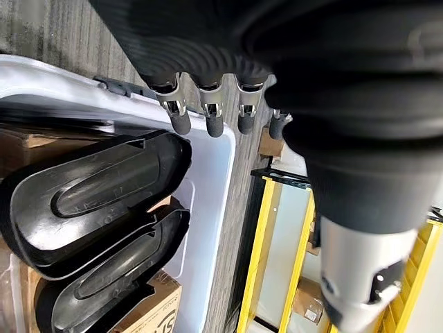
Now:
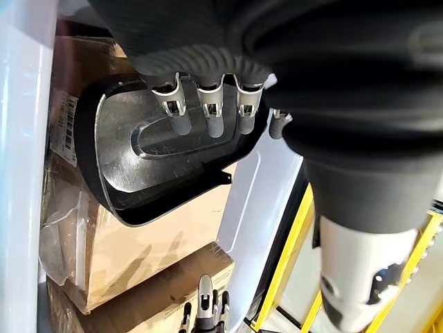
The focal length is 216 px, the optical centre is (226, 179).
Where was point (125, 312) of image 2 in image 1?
out of view
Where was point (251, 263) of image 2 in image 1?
[199, 284]
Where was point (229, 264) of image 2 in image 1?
[175, 289]
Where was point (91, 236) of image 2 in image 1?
[26, 291]
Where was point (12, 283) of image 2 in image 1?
out of view
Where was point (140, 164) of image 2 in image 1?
[62, 223]
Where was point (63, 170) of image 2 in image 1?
out of view
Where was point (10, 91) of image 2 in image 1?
out of view
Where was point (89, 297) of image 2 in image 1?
out of view
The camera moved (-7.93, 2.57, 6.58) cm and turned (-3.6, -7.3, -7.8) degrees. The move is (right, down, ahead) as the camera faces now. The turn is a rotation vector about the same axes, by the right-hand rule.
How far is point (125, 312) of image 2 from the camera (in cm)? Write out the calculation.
Match in image 1: out of view, so can't triangulate
Depth by eye ≈ 28.3 cm
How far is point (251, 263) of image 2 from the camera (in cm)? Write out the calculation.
Match in image 1: (199, 284)
Lens distortion: small
Corrected for the turn = (199, 284) rotated by (3.6, 7.3, 7.8) degrees = (214, 264)
Disparity in x = 214 − 251 = -37 px
Pixels from centre = 214 − 226 = -12 px
Depth = (focal length × move right − pixels from centre × move ahead) ÷ disparity = (216 × (-7.93) − (-12) × 6.58) ÷ (-37) = (-1712.88 − (-78.96)) ÷ (-37) = -1633.92 ÷ (-37) = 44.2 cm
